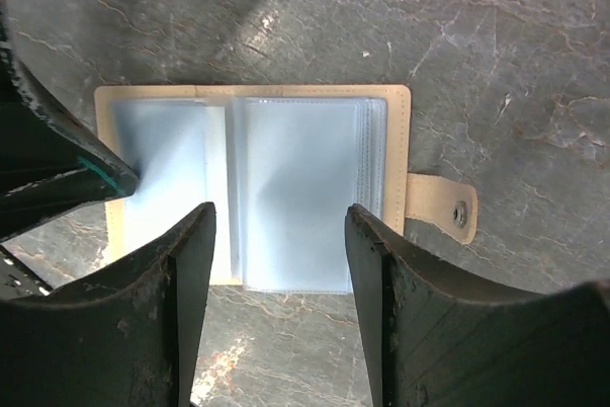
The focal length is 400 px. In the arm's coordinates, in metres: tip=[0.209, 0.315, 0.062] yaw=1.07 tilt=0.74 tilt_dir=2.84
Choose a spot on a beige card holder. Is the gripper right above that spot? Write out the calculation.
Beige card holder: at (393, 160)
Spot straight below the gripper: (295, 188)
Gap right in the image: about 0.046 m
Gap up in the image: about 0.014 m
Image right, in the arm's axes = (cos(yaw), sin(yaw)) = (cos(1.07), sin(1.07)) = (0.480, 0.877)
Image up, in the arm's axes = (-sin(yaw), cos(yaw)) = (-0.877, 0.480)
Move = gap right * image right + gap up * image up = 0.046 * (0.480, 0.877) + 0.014 * (-0.877, 0.480) = (0.010, 0.047) m
Target = tip + move = (0.209, 0.315) + (0.010, 0.047) = (0.219, 0.362) m
Length of the move = sqrt(0.010^2 + 0.047^2) = 0.048 m
Lined up (within 0.02 m)? 0.048 >= 0.02, so no
